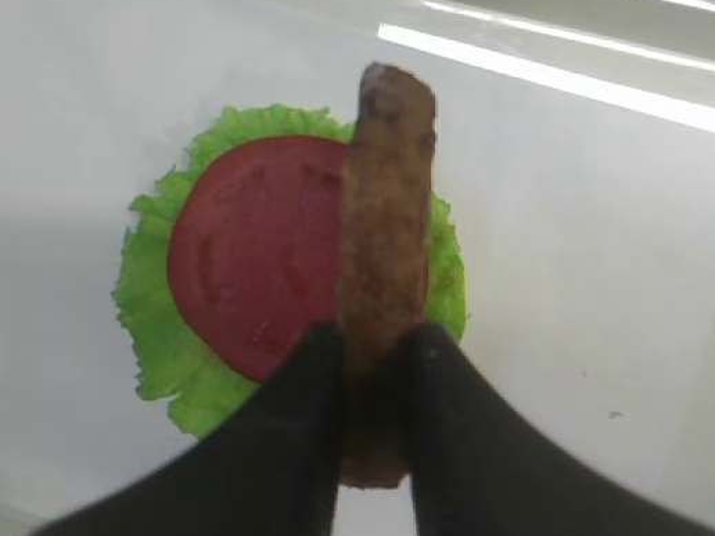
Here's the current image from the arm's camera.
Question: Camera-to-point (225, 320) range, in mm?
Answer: 226 mm

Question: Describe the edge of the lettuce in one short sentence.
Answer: The lettuce has a ruffled, uneven edge.

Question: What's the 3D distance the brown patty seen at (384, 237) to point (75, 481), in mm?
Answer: 215 mm

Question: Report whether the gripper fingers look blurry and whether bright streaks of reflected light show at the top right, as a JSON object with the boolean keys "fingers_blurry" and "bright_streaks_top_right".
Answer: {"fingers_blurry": true, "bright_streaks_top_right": true}

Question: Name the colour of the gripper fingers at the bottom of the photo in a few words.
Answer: Black or very dark

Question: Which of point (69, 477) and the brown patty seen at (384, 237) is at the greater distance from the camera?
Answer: Point (69, 477)

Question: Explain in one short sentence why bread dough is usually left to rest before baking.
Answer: Resting gives the yeast time to produce gas, which makes the dough rise.

